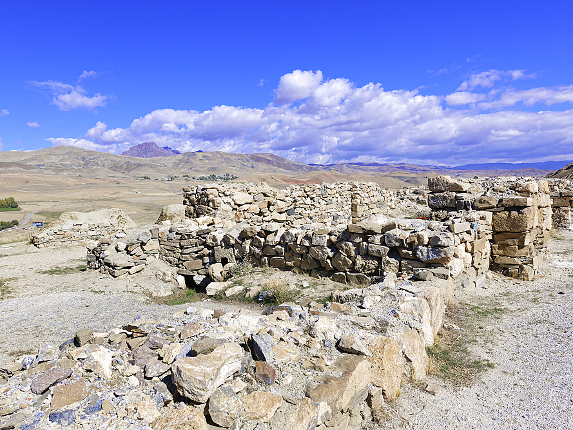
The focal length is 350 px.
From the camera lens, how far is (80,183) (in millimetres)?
67989

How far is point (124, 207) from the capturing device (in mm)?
35401

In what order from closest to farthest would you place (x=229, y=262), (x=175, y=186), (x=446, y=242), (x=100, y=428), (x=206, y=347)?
1. (x=100, y=428)
2. (x=206, y=347)
3. (x=446, y=242)
4. (x=229, y=262)
5. (x=175, y=186)

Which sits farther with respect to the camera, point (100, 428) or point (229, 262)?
point (229, 262)

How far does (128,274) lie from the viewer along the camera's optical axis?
923 centimetres

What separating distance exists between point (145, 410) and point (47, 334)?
4.37m

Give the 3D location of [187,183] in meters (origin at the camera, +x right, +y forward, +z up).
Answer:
(-18.91, 67.64, 6.06)

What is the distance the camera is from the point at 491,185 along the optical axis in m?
12.9

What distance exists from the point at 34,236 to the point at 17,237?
261cm

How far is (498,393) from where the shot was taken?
3434 mm

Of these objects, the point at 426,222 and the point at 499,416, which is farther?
the point at 426,222

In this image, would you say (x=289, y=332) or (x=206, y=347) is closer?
(x=206, y=347)

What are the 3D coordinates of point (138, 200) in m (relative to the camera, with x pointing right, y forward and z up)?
(-17.99, 43.11, 1.72)

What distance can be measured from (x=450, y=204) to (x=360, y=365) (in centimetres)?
650

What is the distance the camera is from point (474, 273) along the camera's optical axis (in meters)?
6.99

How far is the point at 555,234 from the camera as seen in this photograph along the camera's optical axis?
41.8ft

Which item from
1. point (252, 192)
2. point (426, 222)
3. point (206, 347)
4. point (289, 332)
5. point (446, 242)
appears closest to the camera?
point (206, 347)

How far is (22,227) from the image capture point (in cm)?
2086

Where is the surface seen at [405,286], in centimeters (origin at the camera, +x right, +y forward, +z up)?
(181, 525, -109)

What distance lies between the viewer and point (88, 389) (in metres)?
2.65

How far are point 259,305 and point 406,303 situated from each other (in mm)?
2958

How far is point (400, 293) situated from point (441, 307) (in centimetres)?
78

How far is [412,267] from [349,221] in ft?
29.3
